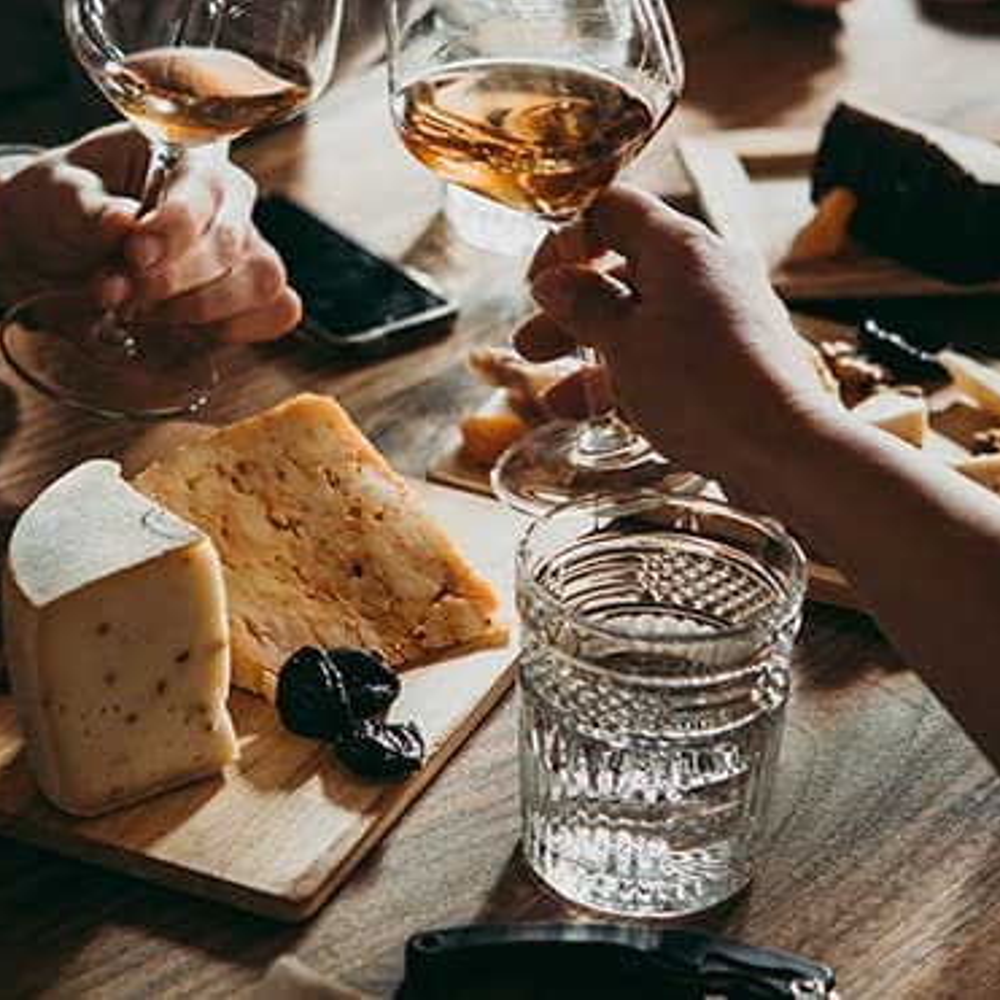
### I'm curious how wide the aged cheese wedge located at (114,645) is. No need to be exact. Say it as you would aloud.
Sixty-one millimetres.

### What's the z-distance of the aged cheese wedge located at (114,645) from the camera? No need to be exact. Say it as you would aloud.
One thousand thirty-six millimetres.

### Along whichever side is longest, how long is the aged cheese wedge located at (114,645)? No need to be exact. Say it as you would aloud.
Ninety-five millimetres.

